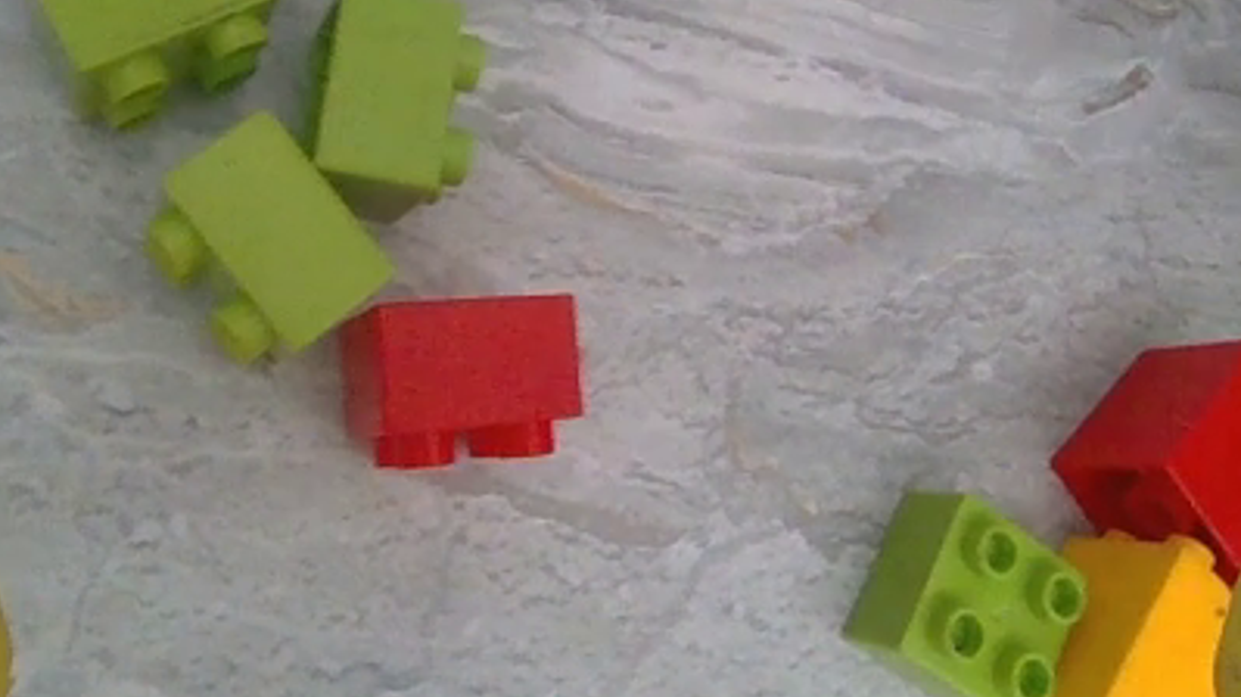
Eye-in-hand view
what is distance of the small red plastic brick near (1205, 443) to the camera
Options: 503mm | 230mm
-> 230mm
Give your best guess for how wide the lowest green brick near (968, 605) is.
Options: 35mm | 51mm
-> 35mm
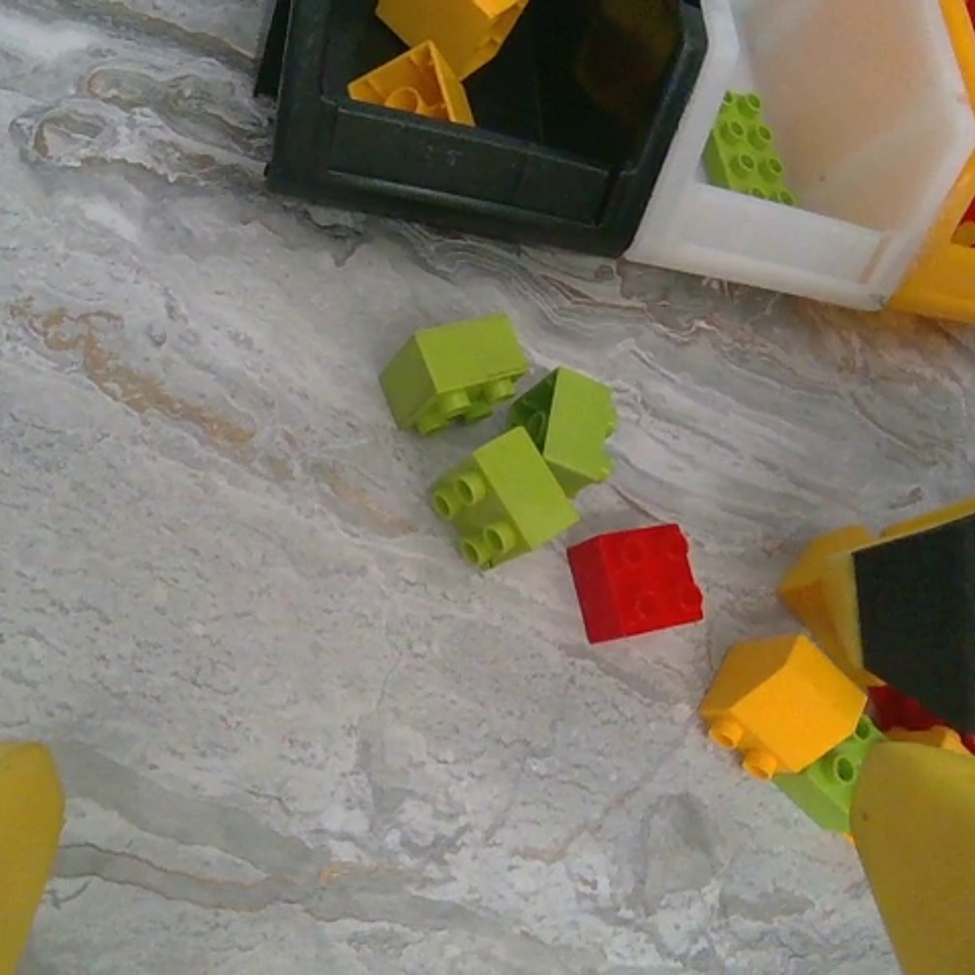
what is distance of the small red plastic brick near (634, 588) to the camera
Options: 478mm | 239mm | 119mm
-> 239mm
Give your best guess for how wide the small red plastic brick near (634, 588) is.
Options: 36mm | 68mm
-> 36mm
